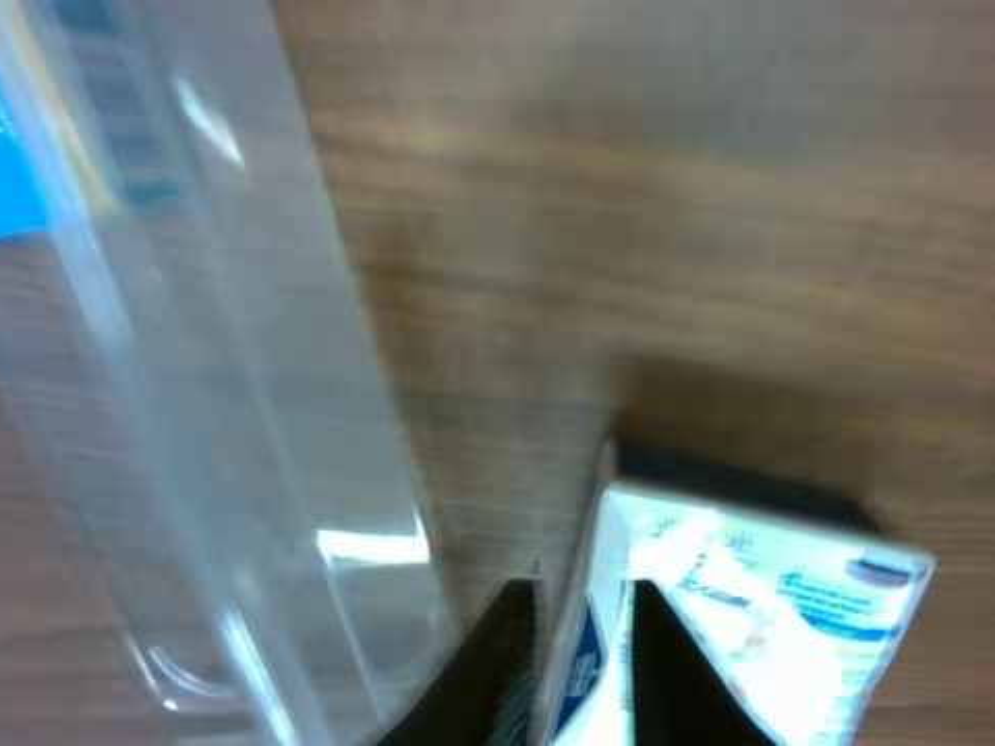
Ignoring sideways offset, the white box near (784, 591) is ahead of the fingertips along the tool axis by 6 centimeters.
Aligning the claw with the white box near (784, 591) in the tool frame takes 5 centimeters right and 5 centimeters down.
